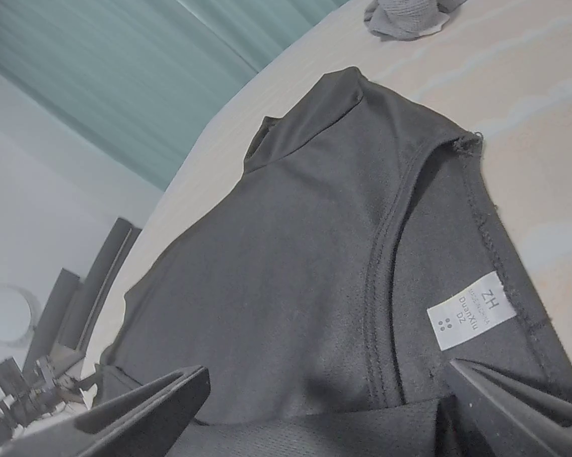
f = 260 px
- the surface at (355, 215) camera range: 14 centimetres.
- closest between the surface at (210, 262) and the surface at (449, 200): The surface at (449, 200).
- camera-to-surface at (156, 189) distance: 264 centimetres.
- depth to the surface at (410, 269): 10 centimetres.
